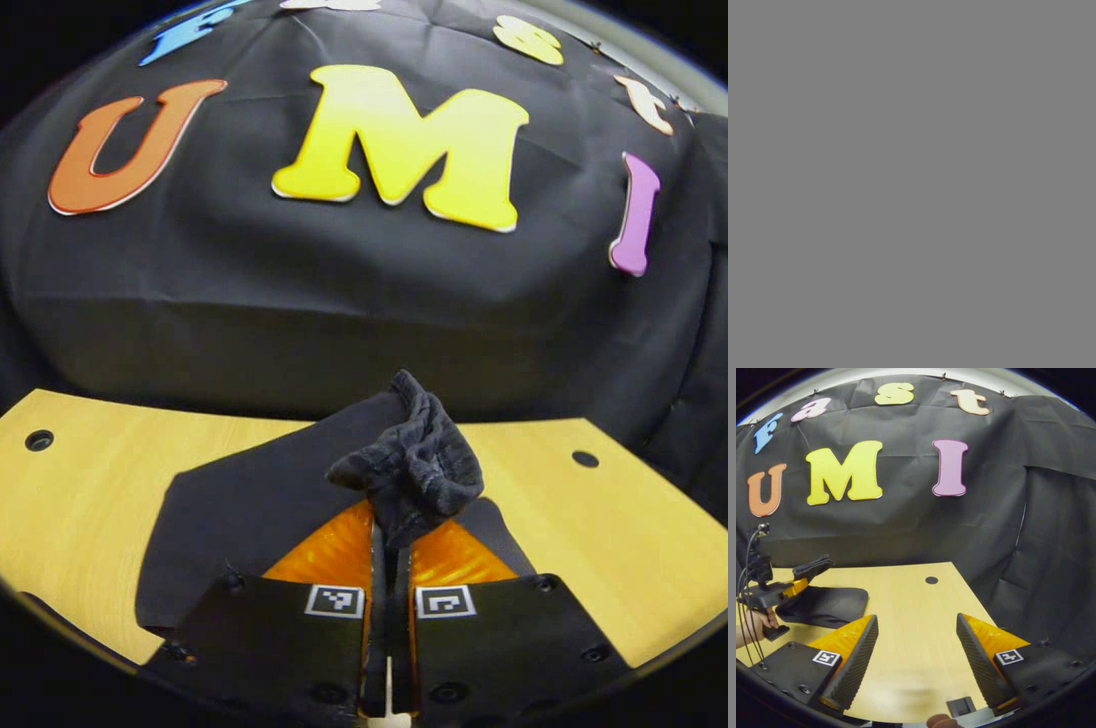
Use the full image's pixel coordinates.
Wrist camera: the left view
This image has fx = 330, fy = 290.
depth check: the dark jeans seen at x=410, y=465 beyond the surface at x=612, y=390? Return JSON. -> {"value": false}
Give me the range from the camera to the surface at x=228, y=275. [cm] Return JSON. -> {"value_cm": 38.3}
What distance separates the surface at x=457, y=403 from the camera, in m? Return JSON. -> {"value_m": 0.522}
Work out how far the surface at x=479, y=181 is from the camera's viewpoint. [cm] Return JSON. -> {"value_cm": 37.3}
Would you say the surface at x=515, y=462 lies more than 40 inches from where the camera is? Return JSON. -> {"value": false}
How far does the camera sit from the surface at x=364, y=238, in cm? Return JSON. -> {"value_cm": 39.4}
